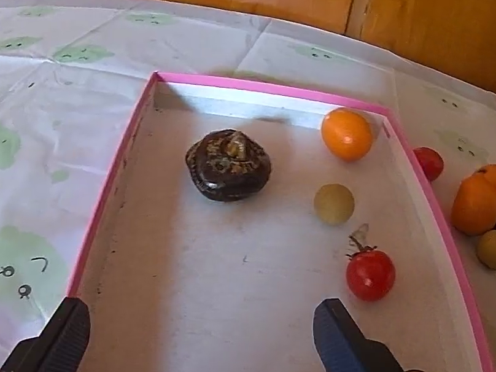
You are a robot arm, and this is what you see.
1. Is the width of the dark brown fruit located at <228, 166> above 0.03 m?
yes
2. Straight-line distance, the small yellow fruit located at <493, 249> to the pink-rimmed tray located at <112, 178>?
0.243 m
